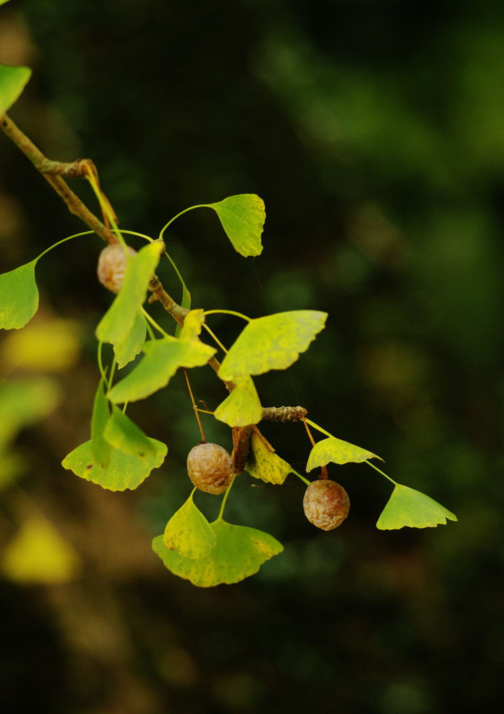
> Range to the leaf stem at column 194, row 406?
49 cm
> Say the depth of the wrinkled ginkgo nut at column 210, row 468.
46 cm
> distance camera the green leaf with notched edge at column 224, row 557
52 cm
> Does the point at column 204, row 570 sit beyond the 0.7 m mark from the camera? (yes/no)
No
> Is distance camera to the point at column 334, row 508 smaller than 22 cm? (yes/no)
No
